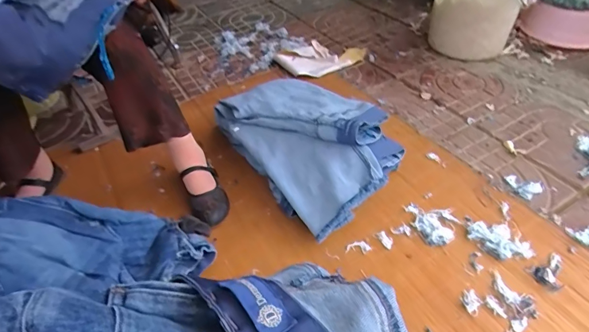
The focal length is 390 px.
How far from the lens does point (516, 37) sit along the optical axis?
1.70 meters

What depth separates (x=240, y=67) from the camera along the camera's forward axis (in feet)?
5.65

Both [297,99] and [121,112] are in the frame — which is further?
[297,99]

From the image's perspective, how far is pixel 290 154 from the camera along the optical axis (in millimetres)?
924

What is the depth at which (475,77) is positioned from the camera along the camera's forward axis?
1411 millimetres

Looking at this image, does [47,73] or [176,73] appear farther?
[176,73]

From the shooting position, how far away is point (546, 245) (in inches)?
31.96

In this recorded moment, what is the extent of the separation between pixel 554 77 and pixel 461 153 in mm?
643

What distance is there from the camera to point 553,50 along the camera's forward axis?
1565 mm

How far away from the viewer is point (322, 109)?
99.3cm

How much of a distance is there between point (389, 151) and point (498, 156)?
0.32 meters

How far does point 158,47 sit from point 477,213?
1.99 meters

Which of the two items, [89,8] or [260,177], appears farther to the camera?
[260,177]

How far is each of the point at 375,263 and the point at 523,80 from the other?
99.8 centimetres

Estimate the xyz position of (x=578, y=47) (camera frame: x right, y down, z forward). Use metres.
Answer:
(1.142, -0.477, 1.570)

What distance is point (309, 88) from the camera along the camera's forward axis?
1171 mm

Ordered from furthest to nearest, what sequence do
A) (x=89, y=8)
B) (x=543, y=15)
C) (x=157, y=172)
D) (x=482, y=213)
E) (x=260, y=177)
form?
(x=543, y=15), (x=157, y=172), (x=260, y=177), (x=482, y=213), (x=89, y=8)

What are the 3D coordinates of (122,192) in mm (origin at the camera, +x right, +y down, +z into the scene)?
(-500, 76, 1134)

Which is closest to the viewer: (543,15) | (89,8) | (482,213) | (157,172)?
(89,8)

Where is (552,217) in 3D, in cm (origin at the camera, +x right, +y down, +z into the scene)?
(57.8, 11.6, 87.4)

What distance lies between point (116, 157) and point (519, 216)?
113.9 centimetres

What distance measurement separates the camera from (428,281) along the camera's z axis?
30.25 inches

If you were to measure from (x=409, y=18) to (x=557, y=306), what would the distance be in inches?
62.71
